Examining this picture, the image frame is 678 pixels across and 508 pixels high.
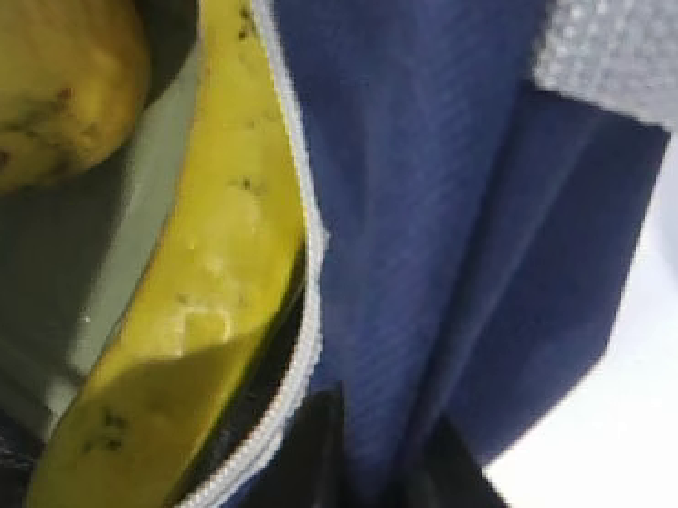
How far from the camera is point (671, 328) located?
9.33 inches

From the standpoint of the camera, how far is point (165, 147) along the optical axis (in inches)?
7.93

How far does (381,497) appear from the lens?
9.6 centimetres

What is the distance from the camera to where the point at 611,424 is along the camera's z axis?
0.806 feet

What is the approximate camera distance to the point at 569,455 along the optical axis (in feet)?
0.82

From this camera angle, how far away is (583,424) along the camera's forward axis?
24.9cm

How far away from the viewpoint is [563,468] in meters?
0.25

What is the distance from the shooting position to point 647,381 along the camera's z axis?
0.24 metres

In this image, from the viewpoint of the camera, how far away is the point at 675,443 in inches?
9.41
